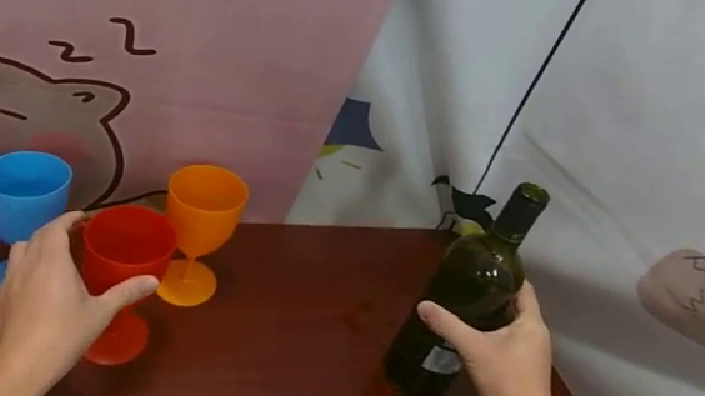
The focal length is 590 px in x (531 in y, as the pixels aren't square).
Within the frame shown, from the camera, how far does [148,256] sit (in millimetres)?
524

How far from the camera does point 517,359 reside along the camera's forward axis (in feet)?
1.858

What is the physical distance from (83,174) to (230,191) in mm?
207

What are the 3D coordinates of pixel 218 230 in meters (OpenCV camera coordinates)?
(-0.144, 0.040, 0.634)

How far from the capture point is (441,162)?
2.736 feet

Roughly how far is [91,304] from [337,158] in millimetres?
404

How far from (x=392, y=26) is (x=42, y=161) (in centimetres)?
41.7

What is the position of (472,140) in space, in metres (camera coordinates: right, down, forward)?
(0.154, -0.085, 0.793)

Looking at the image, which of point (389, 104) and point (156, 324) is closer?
point (156, 324)

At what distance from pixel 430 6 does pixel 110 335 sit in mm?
528

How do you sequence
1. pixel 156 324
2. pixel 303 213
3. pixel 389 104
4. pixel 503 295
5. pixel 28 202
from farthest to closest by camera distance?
pixel 303 213 → pixel 389 104 → pixel 156 324 → pixel 503 295 → pixel 28 202

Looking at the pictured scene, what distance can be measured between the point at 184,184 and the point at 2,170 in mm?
179

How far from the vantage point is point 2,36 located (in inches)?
20.34

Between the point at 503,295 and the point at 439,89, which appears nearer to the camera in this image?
the point at 503,295

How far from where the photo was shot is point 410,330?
0.705m

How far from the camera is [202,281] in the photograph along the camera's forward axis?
0.714 m

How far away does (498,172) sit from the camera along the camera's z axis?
80.0 cm

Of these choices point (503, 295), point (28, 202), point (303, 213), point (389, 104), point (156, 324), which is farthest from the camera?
point (303, 213)

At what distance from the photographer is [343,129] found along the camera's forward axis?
930mm

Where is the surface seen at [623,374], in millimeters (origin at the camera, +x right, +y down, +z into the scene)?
(266, 189, 679)

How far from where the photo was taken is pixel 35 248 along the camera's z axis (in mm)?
462

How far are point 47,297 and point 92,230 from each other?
0.088 metres
